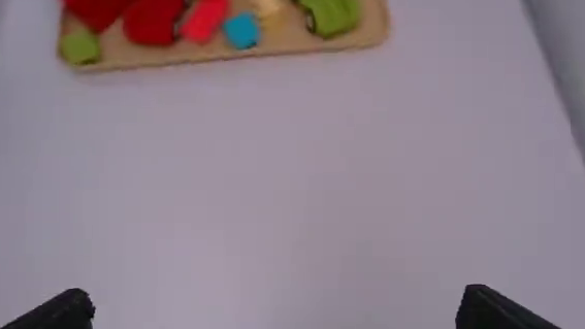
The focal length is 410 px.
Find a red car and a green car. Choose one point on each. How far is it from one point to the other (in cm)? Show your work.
Red car: at (209, 12), depth ≈ 46.0 cm
Green car: at (331, 6), depth ≈ 44.7 cm
Gap in the image plane ≈ 13.7 cm
Depth gap = 46.0 - 44.7 = 1.3 cm
Distance = √(gap in the image plane² + depth gap²) = √(13.7² + 1.3²) = 13.8 cm
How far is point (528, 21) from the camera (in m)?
0.47
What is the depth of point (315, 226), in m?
0.38
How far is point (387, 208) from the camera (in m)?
0.39
